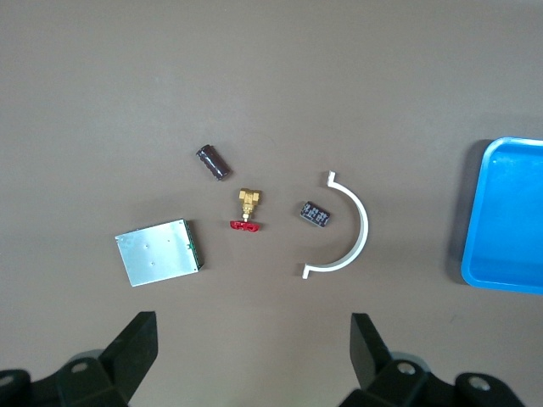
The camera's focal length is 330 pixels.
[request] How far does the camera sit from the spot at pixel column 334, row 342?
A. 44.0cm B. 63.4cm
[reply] B
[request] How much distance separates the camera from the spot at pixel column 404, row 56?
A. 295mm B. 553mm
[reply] B
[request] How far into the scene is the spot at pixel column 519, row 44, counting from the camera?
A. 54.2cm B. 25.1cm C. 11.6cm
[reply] A
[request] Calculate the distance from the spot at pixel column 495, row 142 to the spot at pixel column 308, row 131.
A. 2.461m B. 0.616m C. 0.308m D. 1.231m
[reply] C
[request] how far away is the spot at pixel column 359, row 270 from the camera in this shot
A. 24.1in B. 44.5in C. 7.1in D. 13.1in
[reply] A
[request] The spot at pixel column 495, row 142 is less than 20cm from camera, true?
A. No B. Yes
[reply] A
